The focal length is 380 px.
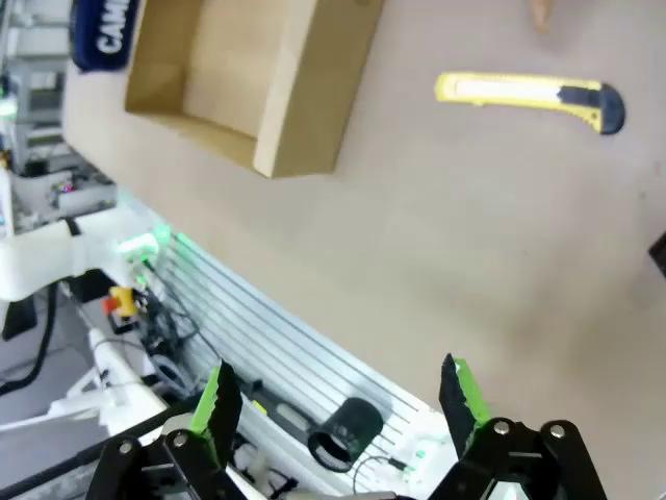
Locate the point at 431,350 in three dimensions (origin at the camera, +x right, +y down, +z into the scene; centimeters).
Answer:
(8.9, 8.3, 33.2)

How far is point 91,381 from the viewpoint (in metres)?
0.922

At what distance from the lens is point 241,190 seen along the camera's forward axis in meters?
0.408

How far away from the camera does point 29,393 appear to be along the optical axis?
96.19 inches

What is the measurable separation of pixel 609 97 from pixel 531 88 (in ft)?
0.196

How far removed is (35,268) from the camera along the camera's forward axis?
0.525m

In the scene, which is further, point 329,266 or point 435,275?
point 329,266

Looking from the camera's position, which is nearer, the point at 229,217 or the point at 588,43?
the point at 588,43

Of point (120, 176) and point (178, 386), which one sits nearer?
point (120, 176)

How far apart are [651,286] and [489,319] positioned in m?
0.140

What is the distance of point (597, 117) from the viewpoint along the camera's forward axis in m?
0.204

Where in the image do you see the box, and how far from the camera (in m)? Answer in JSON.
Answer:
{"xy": [249, 83], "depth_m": 0.363}

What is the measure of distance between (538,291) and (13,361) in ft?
13.196

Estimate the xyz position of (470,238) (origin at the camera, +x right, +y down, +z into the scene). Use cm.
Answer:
(10.9, -1.7, 28.9)

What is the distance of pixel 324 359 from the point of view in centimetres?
61.0

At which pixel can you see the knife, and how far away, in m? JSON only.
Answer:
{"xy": [524, 92], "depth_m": 0.234}

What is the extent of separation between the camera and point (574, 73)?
0.210 m

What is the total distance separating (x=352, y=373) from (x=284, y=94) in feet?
1.495

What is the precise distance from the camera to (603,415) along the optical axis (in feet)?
0.827
